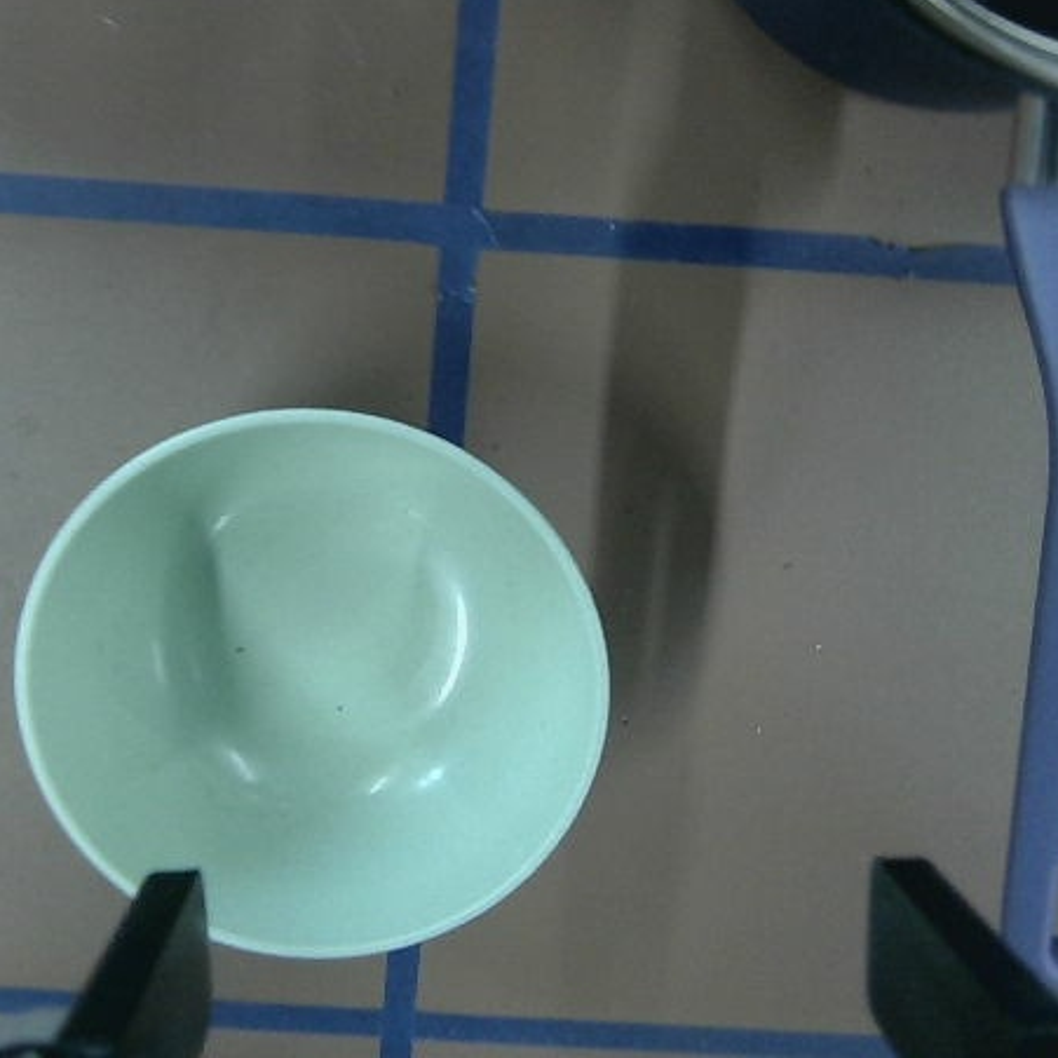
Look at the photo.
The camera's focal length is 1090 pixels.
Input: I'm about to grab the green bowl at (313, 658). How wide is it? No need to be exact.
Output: The green bowl at (313, 658) measures 13 cm across.
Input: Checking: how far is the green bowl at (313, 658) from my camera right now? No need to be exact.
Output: The green bowl at (313, 658) appears at a camera distance of 30 cm.
